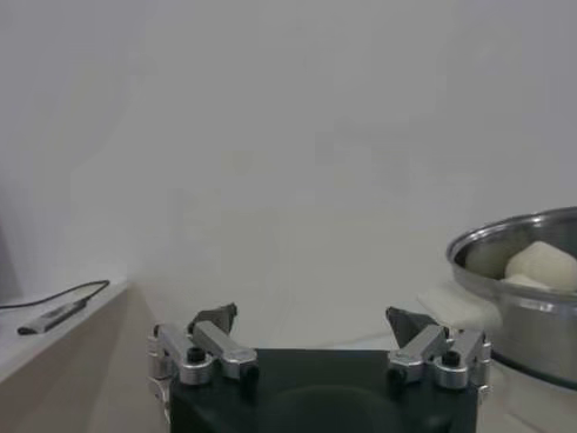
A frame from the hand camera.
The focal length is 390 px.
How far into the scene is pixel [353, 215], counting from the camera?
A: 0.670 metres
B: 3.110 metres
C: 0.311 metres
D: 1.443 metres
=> A: 0.670 metres
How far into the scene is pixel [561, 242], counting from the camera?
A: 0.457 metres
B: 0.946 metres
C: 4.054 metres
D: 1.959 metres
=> A: 0.457 metres
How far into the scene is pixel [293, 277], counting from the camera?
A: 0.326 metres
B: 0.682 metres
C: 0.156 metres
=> B: 0.682 metres
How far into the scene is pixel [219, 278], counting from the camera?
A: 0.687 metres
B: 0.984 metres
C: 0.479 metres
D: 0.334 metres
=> A: 0.687 metres
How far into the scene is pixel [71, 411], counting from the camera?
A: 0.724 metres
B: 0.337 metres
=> A: 0.724 metres
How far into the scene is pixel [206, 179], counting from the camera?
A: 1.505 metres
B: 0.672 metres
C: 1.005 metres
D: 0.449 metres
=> B: 0.672 metres
